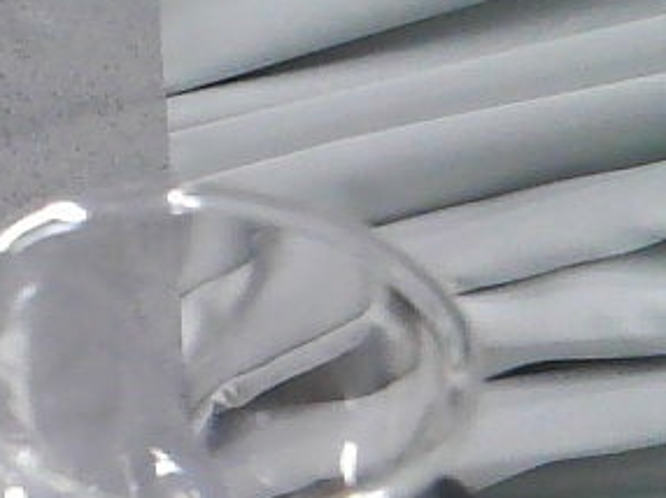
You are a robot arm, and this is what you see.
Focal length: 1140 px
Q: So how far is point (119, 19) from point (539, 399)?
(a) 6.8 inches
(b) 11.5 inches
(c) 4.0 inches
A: (b)
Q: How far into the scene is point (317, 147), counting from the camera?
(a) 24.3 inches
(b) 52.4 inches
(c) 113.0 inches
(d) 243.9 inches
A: (a)
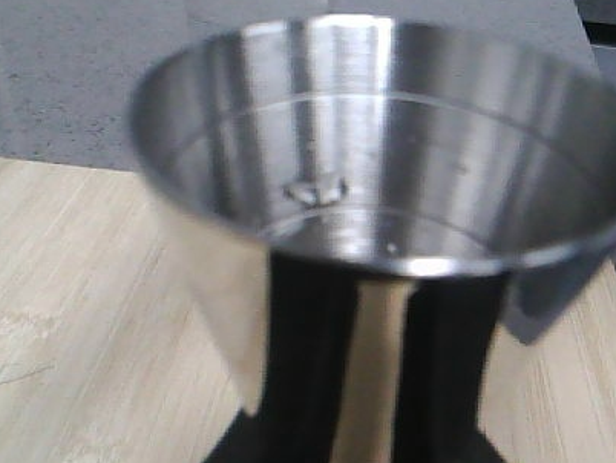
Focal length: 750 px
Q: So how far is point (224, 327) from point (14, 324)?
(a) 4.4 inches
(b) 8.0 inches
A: (b)
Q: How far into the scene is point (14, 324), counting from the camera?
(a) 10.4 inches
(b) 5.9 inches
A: (a)
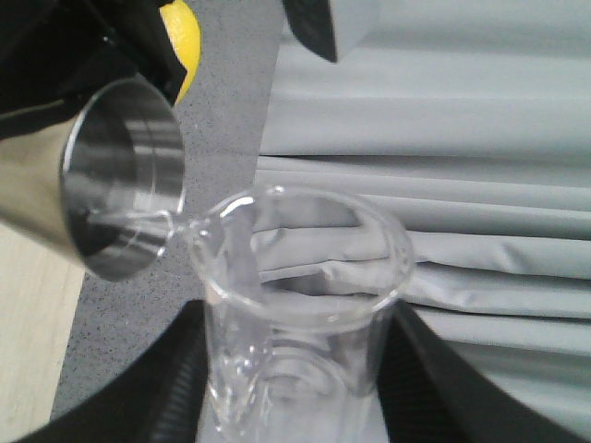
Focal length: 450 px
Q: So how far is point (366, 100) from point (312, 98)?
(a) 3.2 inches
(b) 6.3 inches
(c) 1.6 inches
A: (a)
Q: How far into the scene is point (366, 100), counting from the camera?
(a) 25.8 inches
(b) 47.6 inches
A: (a)
